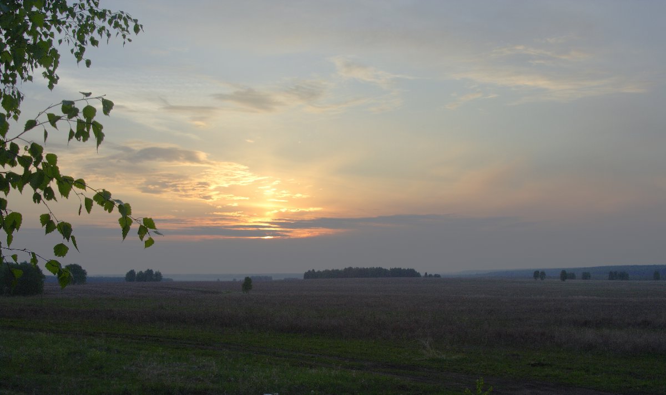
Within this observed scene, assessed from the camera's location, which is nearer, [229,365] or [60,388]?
[60,388]

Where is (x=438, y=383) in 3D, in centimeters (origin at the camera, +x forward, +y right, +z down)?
(1463, 321, 565)

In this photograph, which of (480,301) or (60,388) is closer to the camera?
(60,388)

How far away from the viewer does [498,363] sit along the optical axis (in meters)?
18.2

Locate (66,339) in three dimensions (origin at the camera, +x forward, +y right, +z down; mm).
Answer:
(20188, -11164, 5937)

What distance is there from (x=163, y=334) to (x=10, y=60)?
903 inches

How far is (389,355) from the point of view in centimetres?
1967

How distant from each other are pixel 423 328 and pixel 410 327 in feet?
2.25

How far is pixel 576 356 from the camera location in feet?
64.5

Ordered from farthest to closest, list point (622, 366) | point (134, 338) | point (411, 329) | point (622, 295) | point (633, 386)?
1. point (622, 295)
2. point (411, 329)
3. point (134, 338)
4. point (622, 366)
5. point (633, 386)

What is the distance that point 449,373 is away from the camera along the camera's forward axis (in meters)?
16.5

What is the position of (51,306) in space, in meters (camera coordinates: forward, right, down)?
(39.41, -23.02, 8.91)

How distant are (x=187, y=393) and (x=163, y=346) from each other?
8.97 meters

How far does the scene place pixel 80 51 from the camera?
7.43 meters

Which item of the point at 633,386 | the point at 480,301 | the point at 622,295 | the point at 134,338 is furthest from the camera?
the point at 622,295

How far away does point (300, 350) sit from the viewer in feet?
68.2

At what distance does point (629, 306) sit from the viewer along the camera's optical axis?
47.8 m

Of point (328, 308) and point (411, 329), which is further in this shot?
point (328, 308)

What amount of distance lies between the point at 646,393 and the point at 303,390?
1030 centimetres

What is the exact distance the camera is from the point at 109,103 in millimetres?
3318

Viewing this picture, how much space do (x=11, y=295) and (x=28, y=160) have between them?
60.6m

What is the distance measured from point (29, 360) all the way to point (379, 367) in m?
11.5

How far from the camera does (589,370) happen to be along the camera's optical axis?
17.1 meters
